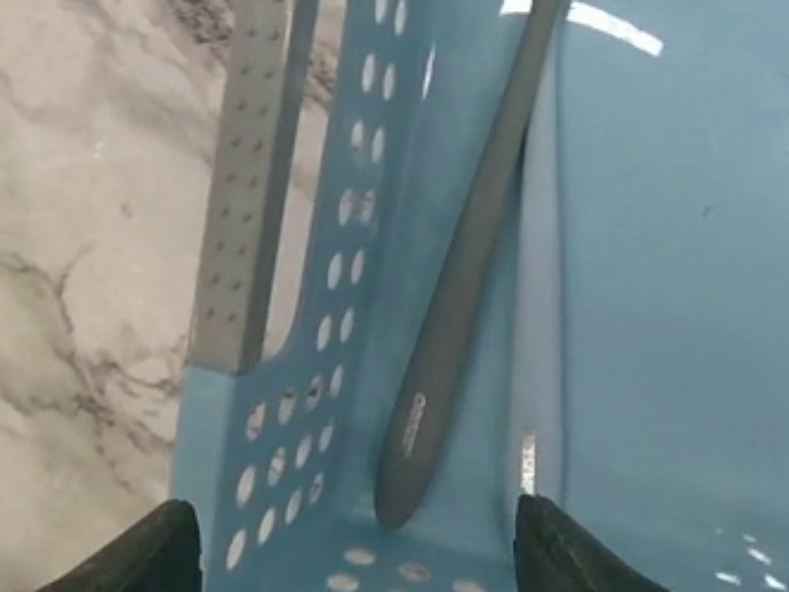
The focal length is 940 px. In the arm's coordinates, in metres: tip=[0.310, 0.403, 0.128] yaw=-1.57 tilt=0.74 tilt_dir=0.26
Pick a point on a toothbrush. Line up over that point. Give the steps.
Toothbrush: at (436, 369)
Where the gripper would land: (464, 410)
Offset right in the image ≈ -0.006 m
Offset up in the image ≈ 0.012 m
Image right, in the arm's axes = (cos(yaw), sin(yaw)) = (cos(-1.57), sin(-1.57)) = (0.001, -1.000)
Image up, in the arm's axes = (-sin(yaw), cos(yaw)) = (1.000, 0.001)
Move = offset right × image right + offset up × image up = -0.006 × (0.001, -1.000) + 0.012 × (1.000, 0.001) = (0.012, 0.006) m
Target = tip + move = (0.310, 0.403) + (0.012, 0.006) = (0.322, 0.409) m
Distance to move = √(0.012² + 0.006²) = 0.013 m
Already lined up (within 0.02 m)? 0.013 < 0.02, so yes
